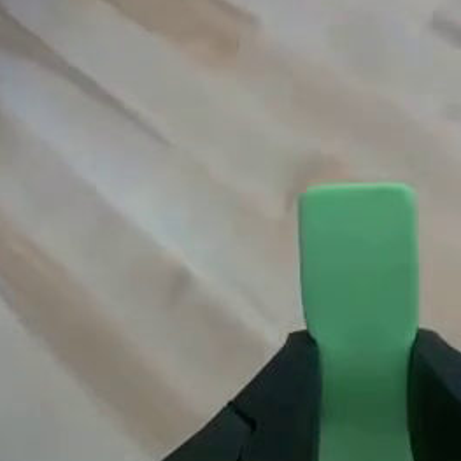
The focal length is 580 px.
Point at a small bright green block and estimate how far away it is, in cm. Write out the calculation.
Pixel: (358, 228)
Endpoints: (310, 334), (415, 330)
Size in the image = √((415 - 310)² + (334 - 330)²) = 105 px
Real size ≈ 1.8 cm
Depth = focal length × real size / size in the image = 580 × 1.8 / 105 = 9.9 cm
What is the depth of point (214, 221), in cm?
29.3
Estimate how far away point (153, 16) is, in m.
0.35
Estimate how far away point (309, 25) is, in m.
0.32
